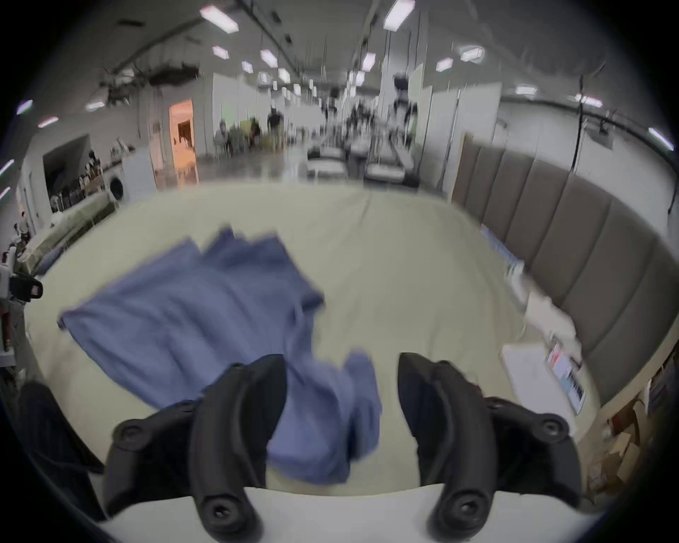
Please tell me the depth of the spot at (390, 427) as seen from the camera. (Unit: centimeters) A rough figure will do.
The depth is 18 cm.
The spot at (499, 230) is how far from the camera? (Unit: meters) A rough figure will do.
The camera is 0.57 m from the spot at (499, 230).
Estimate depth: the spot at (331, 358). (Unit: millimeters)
The spot at (331, 358) sits about 254 mm away.
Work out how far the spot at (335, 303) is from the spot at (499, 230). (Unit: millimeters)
The distance is about 666 mm.
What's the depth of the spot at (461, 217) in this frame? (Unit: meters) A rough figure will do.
The depth is 0.81 m.
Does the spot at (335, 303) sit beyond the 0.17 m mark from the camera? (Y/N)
Y
